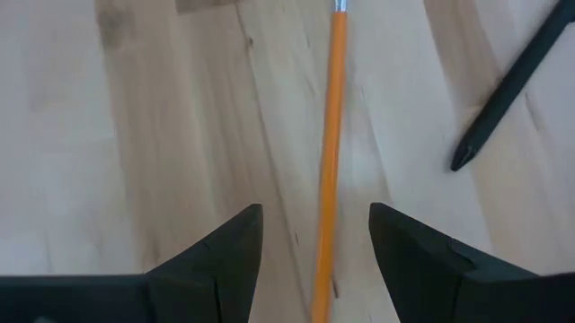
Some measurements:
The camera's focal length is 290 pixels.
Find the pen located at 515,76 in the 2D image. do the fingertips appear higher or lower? lower
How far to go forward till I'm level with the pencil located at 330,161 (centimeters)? 4.2
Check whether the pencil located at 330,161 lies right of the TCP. yep
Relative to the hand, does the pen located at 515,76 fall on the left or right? right
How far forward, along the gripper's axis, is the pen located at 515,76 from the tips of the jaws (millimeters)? 57
